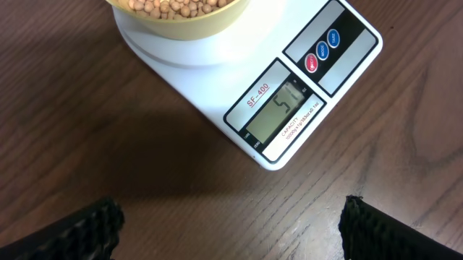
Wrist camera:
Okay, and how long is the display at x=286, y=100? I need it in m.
0.051 metres
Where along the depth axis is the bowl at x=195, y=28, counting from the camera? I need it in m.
0.151 metres
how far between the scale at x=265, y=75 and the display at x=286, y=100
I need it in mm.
26 millimetres
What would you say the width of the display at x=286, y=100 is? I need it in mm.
19 millimetres
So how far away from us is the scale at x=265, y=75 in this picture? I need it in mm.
187 millimetres
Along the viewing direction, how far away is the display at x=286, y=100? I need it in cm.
18.7 centimetres
